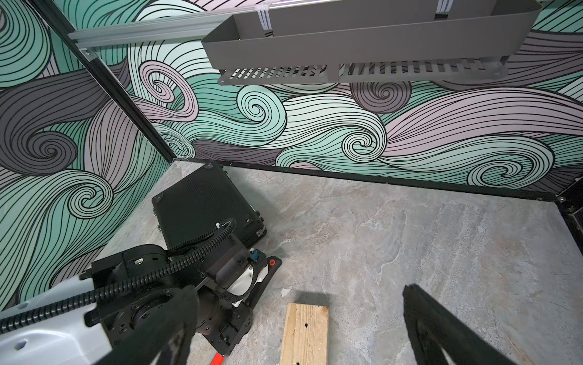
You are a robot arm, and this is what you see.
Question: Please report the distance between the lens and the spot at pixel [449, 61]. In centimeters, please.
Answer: 25.9

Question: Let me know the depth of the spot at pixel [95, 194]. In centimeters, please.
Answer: 62.2

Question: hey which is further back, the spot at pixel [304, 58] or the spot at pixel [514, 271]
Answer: spot at pixel [514, 271]

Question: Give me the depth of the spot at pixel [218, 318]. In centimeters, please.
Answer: 31.4

